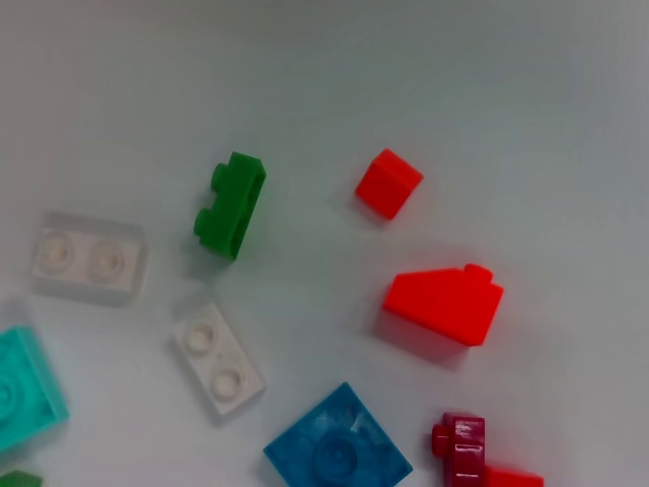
What depth does the camera see the spot at pixel 159,393 at? Measure in mm. Roughly is fine.
approx. 196 mm

How much distance separates the camera from the spot at pixel 229,372? Measure in mm. Roughly is fine.
approx. 188 mm

Quick one: depth of the spot at pixel 525,329? Measure in mm. Roughly is fine.
approx. 198 mm

Distance, the spot at pixel 525,329 to the spot at pixel 229,372? Measure in mm. Roughly is fine.
approx. 94 mm

